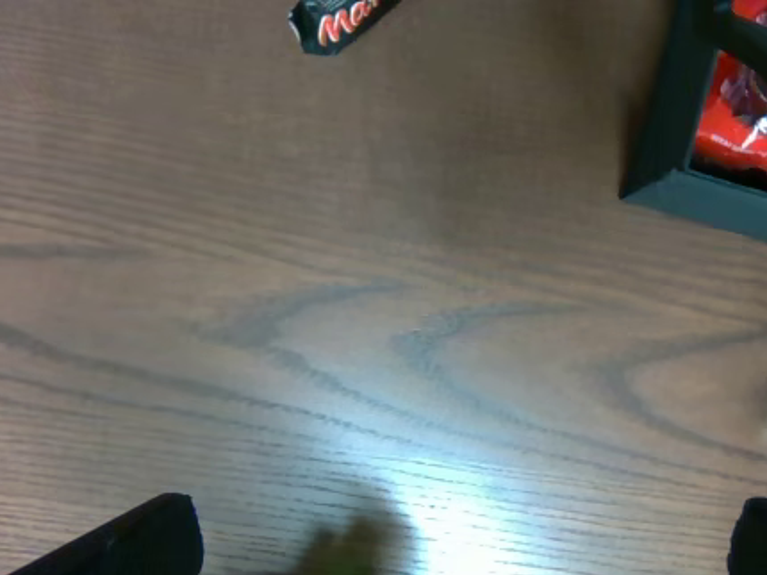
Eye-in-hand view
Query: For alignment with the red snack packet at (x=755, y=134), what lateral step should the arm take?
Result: 14.6 cm right
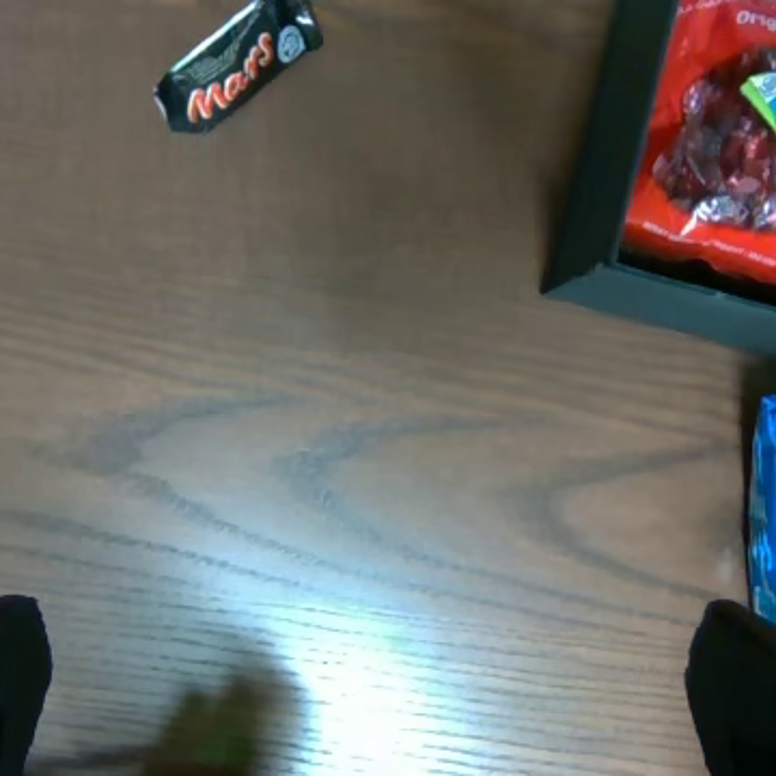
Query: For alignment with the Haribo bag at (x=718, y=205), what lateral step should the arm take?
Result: 14.9 cm right
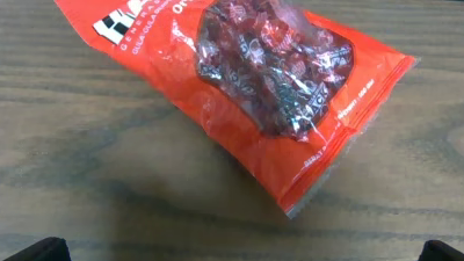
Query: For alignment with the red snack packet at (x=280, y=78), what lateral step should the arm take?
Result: 1.9 cm right
